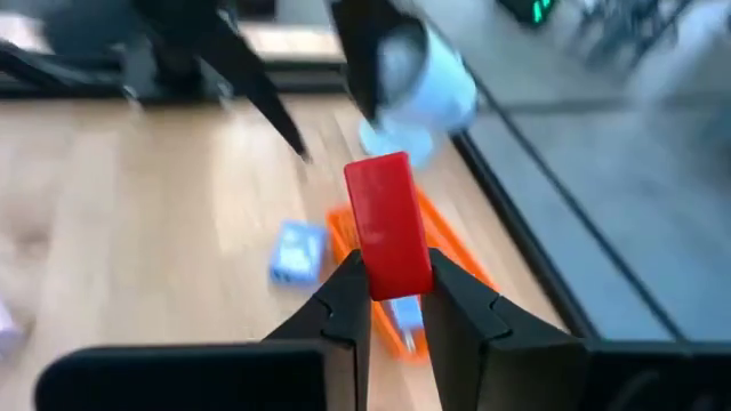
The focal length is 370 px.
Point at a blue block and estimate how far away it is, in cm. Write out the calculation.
Location: (295, 263)
Opposite edges: (291, 284), (304, 223)
Apparent span = sqrt((304 - 291)^2 + (284 - 223)^2) = 62 px
Physical span ≈ 6.1 cm
Depth = focal length * physical span / apparent span = 370 * 6.1 / 62 = 36.4 cm
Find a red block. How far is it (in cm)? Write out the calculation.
Location: (382, 190)
Opposite edges: (374, 157), (404, 295)
Apparent span = sqrt((404 - 374)^2 + (295 - 157)^2) = 141 px
Physical span ≈ 3.4 cm
Depth = focal length * physical span / apparent span = 370 * 3.4 / 141 = 8.9 cm
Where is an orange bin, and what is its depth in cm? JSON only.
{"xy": [435, 223], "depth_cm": 38.5}
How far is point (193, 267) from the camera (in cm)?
35.2
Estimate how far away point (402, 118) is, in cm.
40.2
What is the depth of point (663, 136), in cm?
244.7
